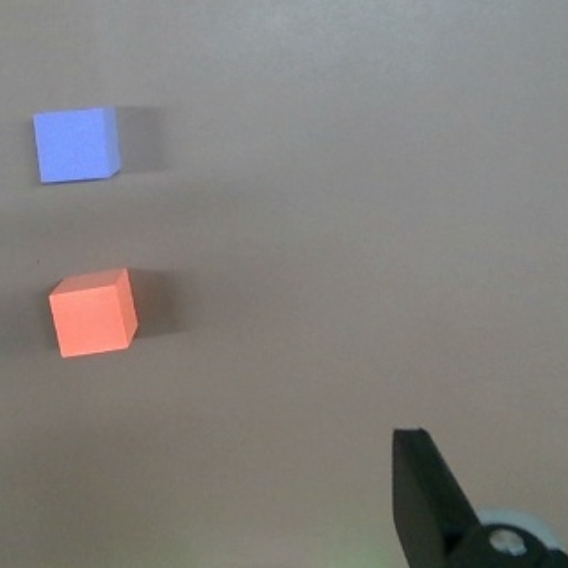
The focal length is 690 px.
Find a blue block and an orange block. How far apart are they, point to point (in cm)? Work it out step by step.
Blue block: pixel (79, 148), depth ~ 59.3 cm
Orange block: pixel (95, 314), depth ~ 61.7 cm
Offset in the image plane ~ 14.7 cm
Depth offset = 61.7 - 59.3 = 2.4 cm
Straight-line distance = sqrt(offset in the image plane**2 + depth offset**2) = sqrt(14.7**2 + 2.4**2) = 14.9 cm
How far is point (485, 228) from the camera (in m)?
0.664
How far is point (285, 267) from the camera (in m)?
0.673
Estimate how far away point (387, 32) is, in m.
0.634
